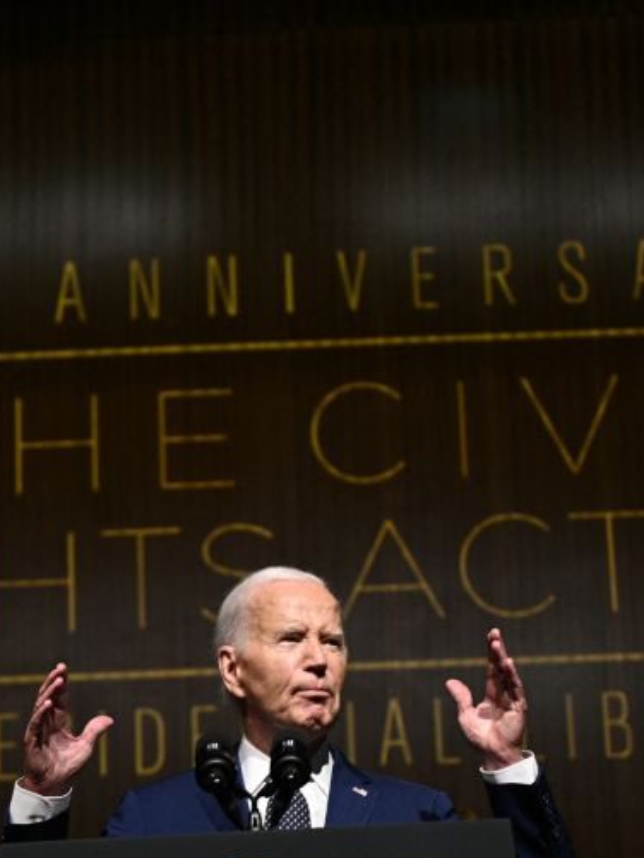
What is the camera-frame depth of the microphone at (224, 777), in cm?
280.5
